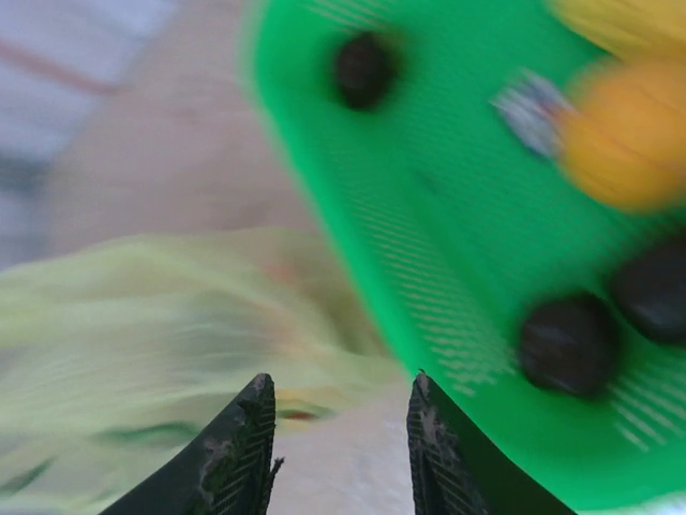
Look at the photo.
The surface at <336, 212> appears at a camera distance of 10.0 inches.
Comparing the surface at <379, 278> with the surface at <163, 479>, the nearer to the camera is the surface at <163, 479>.
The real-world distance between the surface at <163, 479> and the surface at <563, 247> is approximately 10.5 inches.
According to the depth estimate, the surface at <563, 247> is 10.4 inches from the camera.
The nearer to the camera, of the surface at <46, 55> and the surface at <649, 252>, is the surface at <649, 252>.
